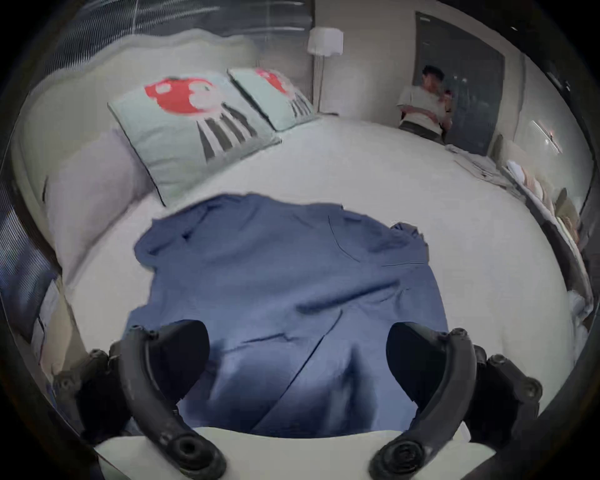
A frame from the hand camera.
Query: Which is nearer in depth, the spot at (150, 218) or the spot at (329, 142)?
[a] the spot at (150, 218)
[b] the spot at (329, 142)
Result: a
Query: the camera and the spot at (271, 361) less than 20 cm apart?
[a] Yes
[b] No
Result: a
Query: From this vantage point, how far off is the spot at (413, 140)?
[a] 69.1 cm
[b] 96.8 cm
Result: a
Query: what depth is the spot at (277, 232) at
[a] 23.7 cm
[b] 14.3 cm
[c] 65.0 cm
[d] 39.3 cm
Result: a
